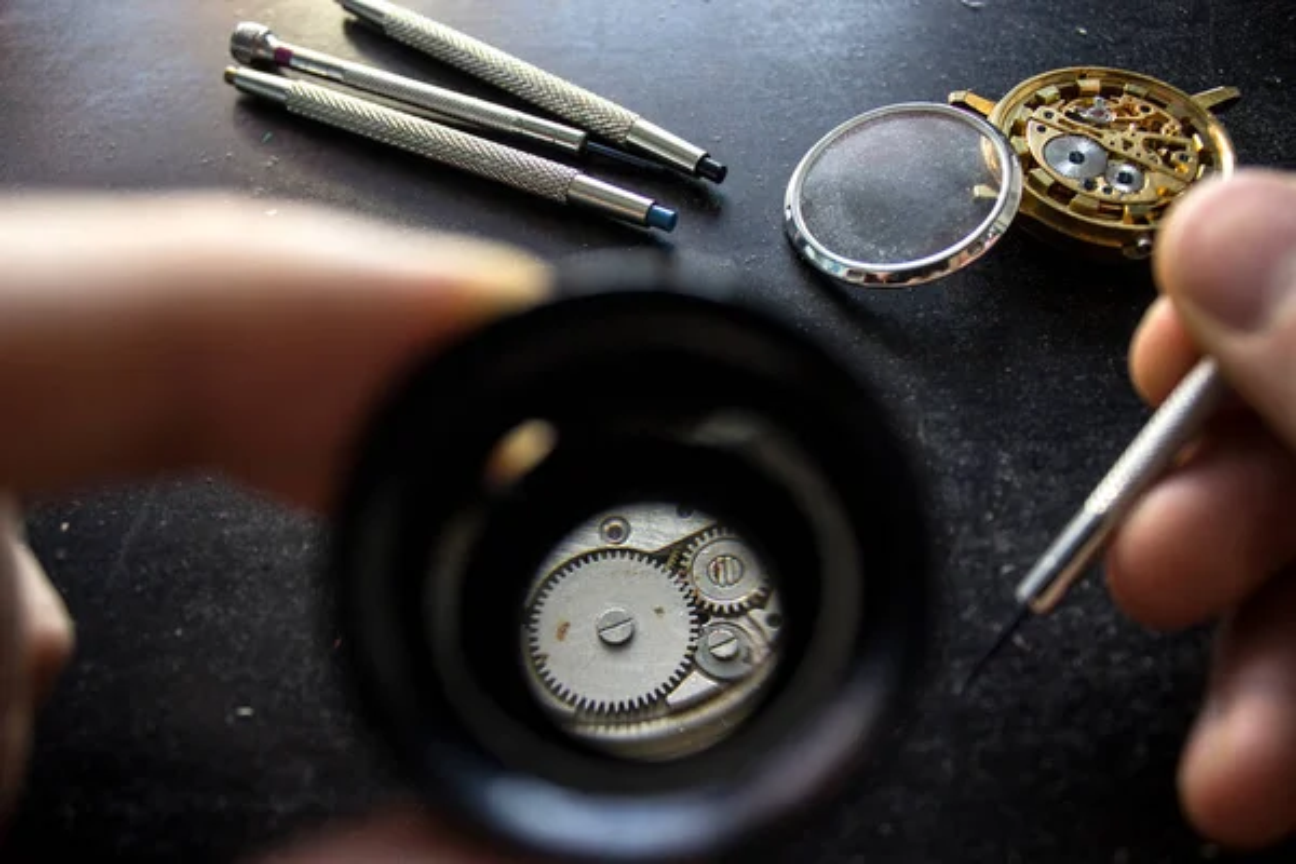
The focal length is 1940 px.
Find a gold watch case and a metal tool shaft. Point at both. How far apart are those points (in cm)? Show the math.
Gold watch case: at (1107, 154), depth ~ 28.0 cm
Metal tool shaft: at (454, 150), depth ~ 28.9 cm
Difference in the image plane ~ 9.5 cm
Depth difference = 28.9 - 28.0 = 0.9 cm
Straight-line distance = sqrt(difference in the image plane**2 + depth difference**2) = sqrt(9.5**2 + 0.9**2) = 9.5 cm
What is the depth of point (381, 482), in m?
0.214
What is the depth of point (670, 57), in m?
0.307
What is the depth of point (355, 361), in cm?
25.1
